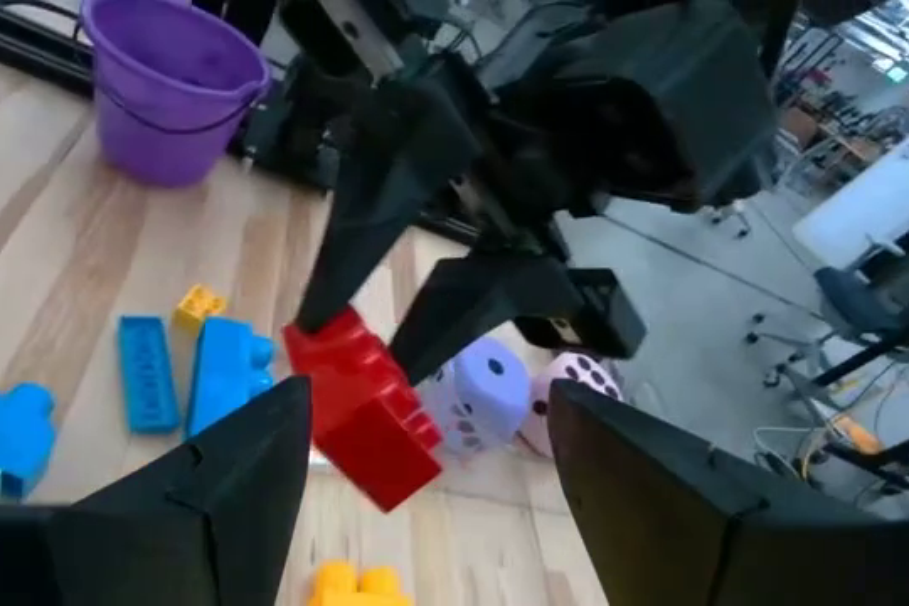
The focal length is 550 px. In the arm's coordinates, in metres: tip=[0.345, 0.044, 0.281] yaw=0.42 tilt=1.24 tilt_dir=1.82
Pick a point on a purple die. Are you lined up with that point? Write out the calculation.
Purple die: at (475, 393)
Where the gripper would land, going straight down: (360, 478)
Offset right in the image ≈ 0.179 m
Offset up in the image ≈ 0.220 m
Image right, in the arm's axes = (cos(yaw), sin(yaw)) = (cos(0.42), sin(0.42)) = (0.913, 0.408)
Image up, in the arm's axes = (-sin(yaw), cos(yaw)) = (-0.408, 0.913)
Move = offset right * image right + offset up * image up = 0.179 * (0.913, 0.408) + 0.220 * (-0.408, 0.913) = (0.074, 0.274) m
New position = tip + move = (0.345, 0.044) + (0.074, 0.274) = (0.419, 0.318) m
Length of the move = sqrt(0.074^2 + 0.274^2) = 0.284 m
Lined up (within 0.02 m)? 0.284 >= 0.02, so no
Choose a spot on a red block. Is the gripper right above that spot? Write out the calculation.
Red block: at (374, 430)
Where the gripper would land, going straight down: (360, 478)
Offset right in the image ≈ 0.000 m
Offset up in the image ≈ 0.010 m
Image right, in the arm's axes = (cos(yaw), sin(yaw)) = (cos(0.42), sin(0.42)) = (0.913, 0.408)
Image up, in the arm's axes = (-sin(yaw), cos(yaw)) = (-0.408, 0.913)
Move = offset right * image right + offset up * image up = 0.000 * (0.913, 0.408) + 0.010 * (-0.408, 0.913) = (-0.004, 0.009) m
New position = tip + move = (0.345, 0.044) + (-0.004, 0.009) = (0.341, 0.053) m
Length of the move = sqrt((-0.004)^2 + 0.009^2) = 0.010 m
Lined up (within 0.02 m)? 0.010 < 0.02, so yes
